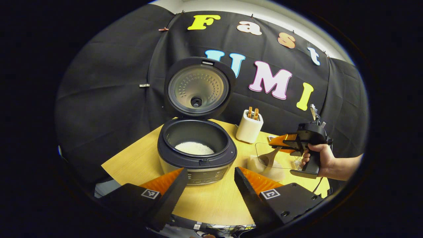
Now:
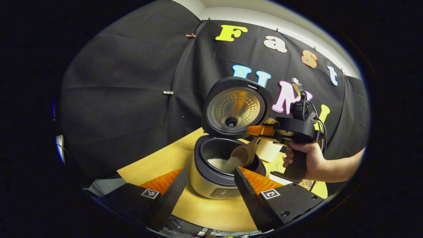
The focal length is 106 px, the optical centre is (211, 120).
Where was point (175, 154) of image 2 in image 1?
[151, 143]
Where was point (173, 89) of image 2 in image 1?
[149, 81]
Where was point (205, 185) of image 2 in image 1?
[168, 167]
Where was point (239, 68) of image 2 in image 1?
[211, 53]
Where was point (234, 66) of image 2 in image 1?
[206, 52]
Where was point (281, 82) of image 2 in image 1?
[256, 62]
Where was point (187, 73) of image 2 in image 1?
[161, 65]
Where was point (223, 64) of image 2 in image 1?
[195, 51]
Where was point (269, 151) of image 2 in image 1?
[249, 132]
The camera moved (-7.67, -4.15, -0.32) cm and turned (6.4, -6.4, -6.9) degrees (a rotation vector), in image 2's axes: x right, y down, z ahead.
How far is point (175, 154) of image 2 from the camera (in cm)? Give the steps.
Same point in image 1: (151, 143)
Lens distortion: too large to triangulate
Estimated depth ≈ 44.0 cm
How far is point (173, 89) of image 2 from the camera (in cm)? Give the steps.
Same point in image 1: (149, 81)
Lens distortion: too large to triangulate
Estimated depth ≈ 86.8 cm
